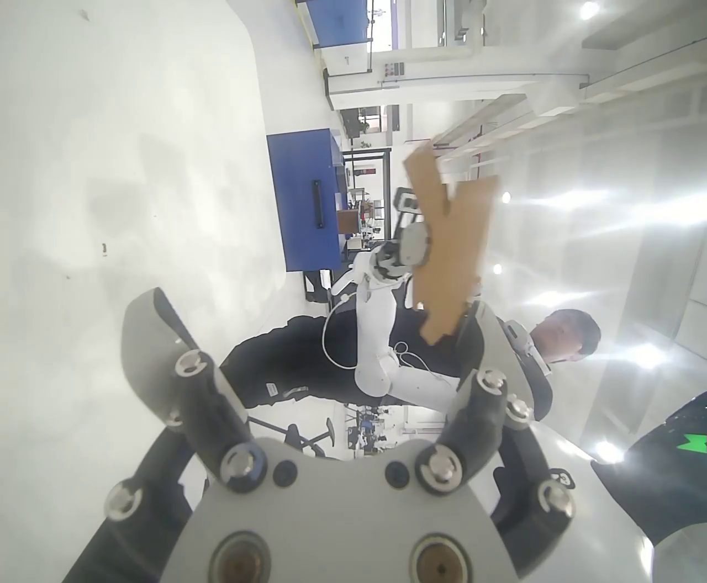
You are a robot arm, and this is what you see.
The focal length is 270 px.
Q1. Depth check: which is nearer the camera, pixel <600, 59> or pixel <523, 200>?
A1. pixel <600, 59>

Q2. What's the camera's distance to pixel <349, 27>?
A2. 408 centimeters

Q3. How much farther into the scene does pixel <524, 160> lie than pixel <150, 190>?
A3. 544 centimeters

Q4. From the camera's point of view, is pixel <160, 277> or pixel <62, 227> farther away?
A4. pixel <160, 277>

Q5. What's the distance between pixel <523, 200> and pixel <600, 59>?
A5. 269 centimeters

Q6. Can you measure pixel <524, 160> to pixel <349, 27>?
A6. 450 centimeters

